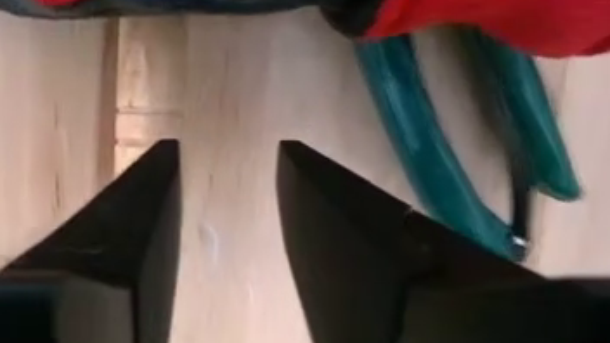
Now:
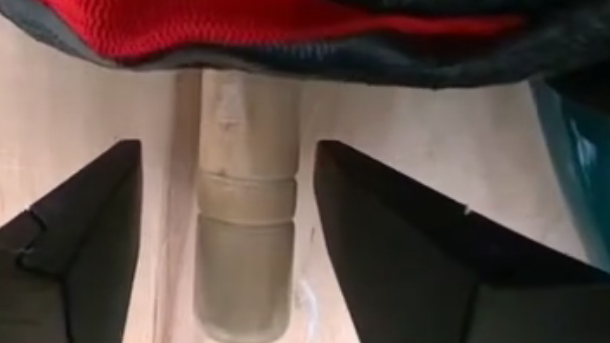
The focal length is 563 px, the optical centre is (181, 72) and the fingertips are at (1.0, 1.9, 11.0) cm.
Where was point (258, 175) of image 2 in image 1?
[155, 105]
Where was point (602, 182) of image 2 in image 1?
[410, 119]
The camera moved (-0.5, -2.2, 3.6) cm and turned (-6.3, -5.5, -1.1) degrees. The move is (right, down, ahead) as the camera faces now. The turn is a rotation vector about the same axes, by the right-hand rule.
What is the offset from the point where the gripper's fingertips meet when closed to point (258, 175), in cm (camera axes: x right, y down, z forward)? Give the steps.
In image 1: (155, 105)
Lens distortion: small
Without the rotation = (155, 105) rotated by (6.3, 5.5, 1.1) degrees = (209, 43)
Parallax in y = 43 - 175 = -132 px
Pixels from centre = 43 - 72 = -29 px
Depth = (focal length * move down - pixels from centre * move ahead) / parallax = (563 * (-2.2) - (-29) * 3.6) / (-132) = (-1238.6 - (-104.4)) / (-132) = -1134.2 / (-132) = 8.6 cm
Right of the camera = (x - centre x) * depth / focal length = (258 - 181) * 8.6 / 563 = 1.2 cm
Down from the camera = (y - centre y) * depth / focal length = (175 - 72) * 8.6 / 563 = 1.6 cm
Offset = (right, down, depth) - fingertips = (1.2, 1.6, 8.6) - (1.0, 1.9, 11.0) = (0.2, -0.3, -2.4) cm
Between the fingers? maybe
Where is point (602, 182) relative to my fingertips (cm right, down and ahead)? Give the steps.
In image 1: (410, 119)
Lens distortion: small
Without the rotation = (410, 119) rotated by (6.3, 5.5, 1.1) degrees = (474, 63)
Parallax in x = 474 - 602 = -128 px
Pixels from centre = 474 - 181 = 293 px
Depth = (focal length * move right - pixels from centre * move ahead) / parallax = (563 * (-0.5) - 293 * 3.6) / (-128) = (-281.5 - 1054.8) / (-128) = -1336.3 / (-128) = 10.4 cm
Right of the camera = (x - centre x) * depth / focal length = (602 - 181) * 10.4 / 563 = 7.8 cm
Down from the camera = (y - centre y) * depth / focal length = (182 - 72) * 10.4 / 563 = 2.0 cm
Offset = (right, down, depth) - fingertips = (7.8, 2.0, 10.4) - (1.0, 1.9, 11.0) = (6.8, 0.1, -0.6) cm
Between the fingers? no
